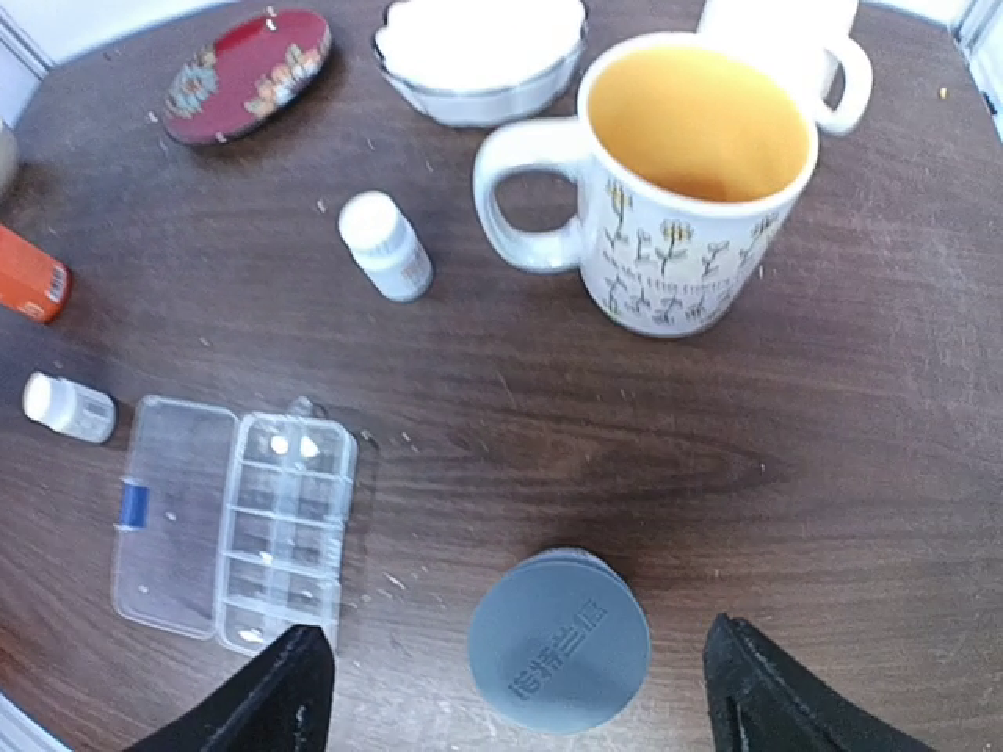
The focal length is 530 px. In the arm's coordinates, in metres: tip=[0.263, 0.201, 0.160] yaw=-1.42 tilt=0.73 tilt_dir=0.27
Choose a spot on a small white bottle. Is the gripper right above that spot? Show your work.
Small white bottle: at (378, 234)
Where the gripper would land: (536, 621)
Gap right in the image ≈ -0.071 m
Gap up in the image ≈ 0.156 m
Image right, in the arm's axes = (cos(yaw), sin(yaw)) = (cos(-1.42), sin(-1.42)) = (0.150, -0.989)
Image up, in the arm's axes = (-sin(yaw), cos(yaw)) = (0.989, 0.150)
Move = gap right × image right + gap up × image up = -0.071 × (0.150, -0.989) + 0.156 × (0.989, 0.150) = (0.144, 0.094) m
New position = tip + move = (0.263, 0.201) + (0.144, 0.094) = (0.407, 0.295) m
Distance to move = √(0.144² + 0.094²) = 0.172 m
Lined up (within 0.02 m)? 0.172 ≥ 0.02, so no
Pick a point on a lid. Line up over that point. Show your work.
Lid: at (558, 643)
Where the gripper would land: (536, 621)
Gap right in the image ≈ 0.006 m
Gap up in the image ≈ -0.006 m
Image right, in the arm's axes = (cos(yaw), sin(yaw)) = (cos(-1.42), sin(-1.42)) = (0.150, -0.989)
Image up, in the arm's axes = (-sin(yaw), cos(yaw)) = (0.989, 0.150)
Move = gap right × image right + gap up × image up = 0.006 × (0.150, -0.989) + (-0.006) × (0.989, 0.150) = (-0.005, -0.007) m
New position = tip + move = (0.263, 0.201) + (-0.005, -0.007) = (0.258, 0.194) m
Distance to move = √((-0.005)² + (-0.007)²) = 0.009 m
Lined up to begin with (within 0.02 m)? 0.009 < 0.02, so yes
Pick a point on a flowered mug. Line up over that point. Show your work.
Flowered mug: at (687, 152)
Where the gripper would land: (536, 621)
Gap right in the image ≈ 0.073 m
Gap up in the image ≈ 0.186 m
Image right, in the arm's axes = (cos(yaw), sin(yaw)) = (cos(-1.42), sin(-1.42)) = (0.150, -0.989)
Image up, in the arm's axes = (-sin(yaw), cos(yaw)) = (0.989, 0.150)
Move = gap right × image right + gap up × image up = 0.073 × (0.150, -0.989) + 0.186 × (0.989, 0.150) = (0.195, -0.044) m
New position = tip + move = (0.263, 0.201) + (0.195, -0.044) = (0.458, 0.157) m
Distance to move = √(0.195² + (-0.044)²) = 0.200 m
Lined up to begin with (within 0.02 m)? 0.200 ≥ 0.02, so no
